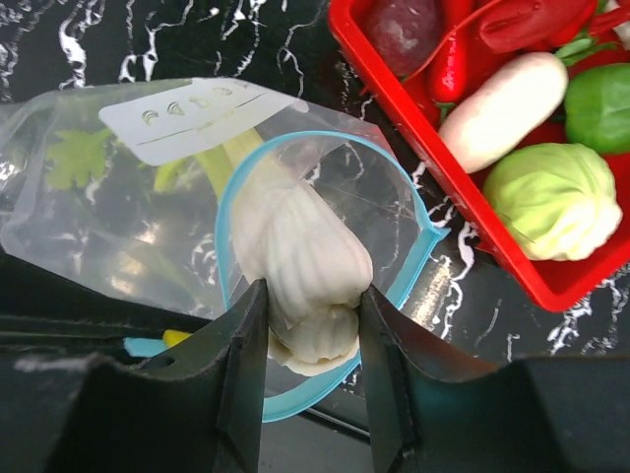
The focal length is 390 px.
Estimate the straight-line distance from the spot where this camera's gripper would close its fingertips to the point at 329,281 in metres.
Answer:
0.023

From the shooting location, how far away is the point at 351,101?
1.120ft

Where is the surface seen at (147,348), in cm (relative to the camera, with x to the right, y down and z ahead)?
(-4.5, 2.8, 10.1)

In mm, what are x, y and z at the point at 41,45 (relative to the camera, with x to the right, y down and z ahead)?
(-230, -161, 316)

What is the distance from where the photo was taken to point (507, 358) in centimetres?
38.8

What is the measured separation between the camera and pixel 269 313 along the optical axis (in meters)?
0.133

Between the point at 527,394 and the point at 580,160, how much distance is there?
313mm

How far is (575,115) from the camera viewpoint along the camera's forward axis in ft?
1.008

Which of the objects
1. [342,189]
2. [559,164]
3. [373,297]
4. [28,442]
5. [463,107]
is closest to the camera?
[28,442]

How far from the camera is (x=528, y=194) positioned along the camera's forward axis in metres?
0.285

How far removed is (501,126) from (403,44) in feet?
0.337

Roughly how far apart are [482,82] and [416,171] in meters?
0.095

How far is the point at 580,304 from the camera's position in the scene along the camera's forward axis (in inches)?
15.20

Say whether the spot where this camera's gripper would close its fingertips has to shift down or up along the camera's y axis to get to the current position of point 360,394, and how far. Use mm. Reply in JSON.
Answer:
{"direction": "down", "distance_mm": 133}

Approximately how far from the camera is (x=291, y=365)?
13.9cm

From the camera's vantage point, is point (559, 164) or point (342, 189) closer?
point (559, 164)

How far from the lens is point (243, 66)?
1.086 feet

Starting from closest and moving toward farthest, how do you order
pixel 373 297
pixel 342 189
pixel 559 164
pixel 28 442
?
pixel 28 442, pixel 373 297, pixel 559 164, pixel 342 189

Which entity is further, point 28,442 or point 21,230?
point 21,230

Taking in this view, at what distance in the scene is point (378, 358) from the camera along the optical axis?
3.82 inches

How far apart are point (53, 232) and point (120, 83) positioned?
0.454 feet

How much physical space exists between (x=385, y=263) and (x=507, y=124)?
0.509 ft

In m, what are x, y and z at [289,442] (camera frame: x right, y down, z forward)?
(-0.029, 0.200, 0.379)

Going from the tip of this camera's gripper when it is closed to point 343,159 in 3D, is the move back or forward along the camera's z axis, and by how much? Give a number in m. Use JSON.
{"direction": "forward", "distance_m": 0.197}

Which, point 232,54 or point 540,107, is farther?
point 232,54

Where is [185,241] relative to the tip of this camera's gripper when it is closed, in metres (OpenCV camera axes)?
(-0.110, -0.018, 0.174)

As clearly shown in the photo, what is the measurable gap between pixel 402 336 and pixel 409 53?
24.6 centimetres
